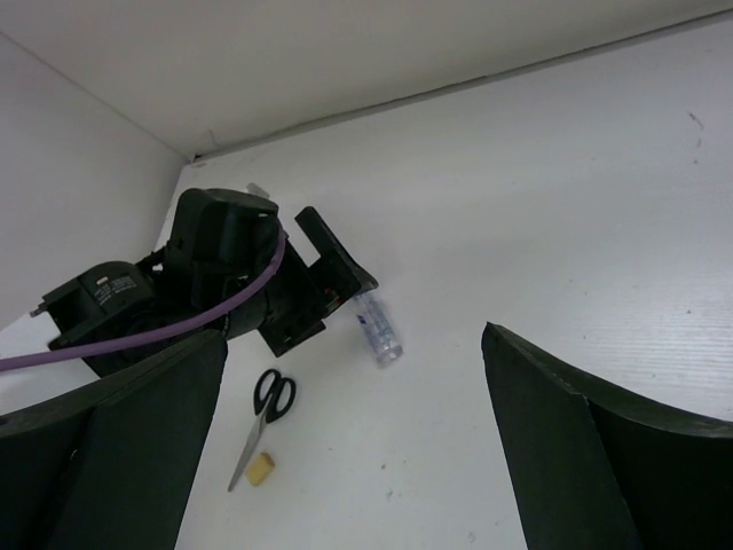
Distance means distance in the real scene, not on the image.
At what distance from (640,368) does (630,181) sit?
0.19m

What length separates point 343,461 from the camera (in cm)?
49.7

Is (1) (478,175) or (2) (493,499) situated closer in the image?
(2) (493,499)

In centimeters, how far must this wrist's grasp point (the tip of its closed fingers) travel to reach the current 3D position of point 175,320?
20.8

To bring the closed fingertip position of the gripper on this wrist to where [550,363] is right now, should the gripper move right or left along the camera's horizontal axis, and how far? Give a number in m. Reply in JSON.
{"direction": "right", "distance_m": 0.048}

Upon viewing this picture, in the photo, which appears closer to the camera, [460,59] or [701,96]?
[701,96]

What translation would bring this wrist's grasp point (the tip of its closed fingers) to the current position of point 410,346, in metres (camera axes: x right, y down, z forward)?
(0.052, 0.058, 0.360)

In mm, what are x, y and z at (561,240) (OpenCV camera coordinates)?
(201, -40, 470)

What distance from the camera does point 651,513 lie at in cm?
6.3

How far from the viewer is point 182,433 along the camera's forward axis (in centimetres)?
11.6

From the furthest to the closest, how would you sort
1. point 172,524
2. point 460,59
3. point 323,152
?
point 323,152 → point 460,59 → point 172,524

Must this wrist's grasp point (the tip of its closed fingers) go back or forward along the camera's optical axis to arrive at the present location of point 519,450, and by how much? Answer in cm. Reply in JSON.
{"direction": "back", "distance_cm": 3.4}

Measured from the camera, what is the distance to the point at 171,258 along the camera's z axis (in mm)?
334

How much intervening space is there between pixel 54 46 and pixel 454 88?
616mm

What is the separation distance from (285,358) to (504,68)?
482 mm

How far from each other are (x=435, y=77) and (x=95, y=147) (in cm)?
60.3

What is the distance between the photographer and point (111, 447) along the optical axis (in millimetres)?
85

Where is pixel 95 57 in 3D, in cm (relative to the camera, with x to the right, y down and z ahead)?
(-43.0, -34.6, 70.4)

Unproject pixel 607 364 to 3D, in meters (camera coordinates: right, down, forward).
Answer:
(0.216, 0.079, 0.406)

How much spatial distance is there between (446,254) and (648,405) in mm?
453

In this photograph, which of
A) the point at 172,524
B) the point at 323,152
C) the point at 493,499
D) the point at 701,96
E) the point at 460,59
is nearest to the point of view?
the point at 172,524

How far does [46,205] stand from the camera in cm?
71.9

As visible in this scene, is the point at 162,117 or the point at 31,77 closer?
the point at 31,77

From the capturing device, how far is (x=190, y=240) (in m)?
0.32

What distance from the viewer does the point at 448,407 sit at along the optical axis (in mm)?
463

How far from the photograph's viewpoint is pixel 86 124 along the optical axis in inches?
30.89
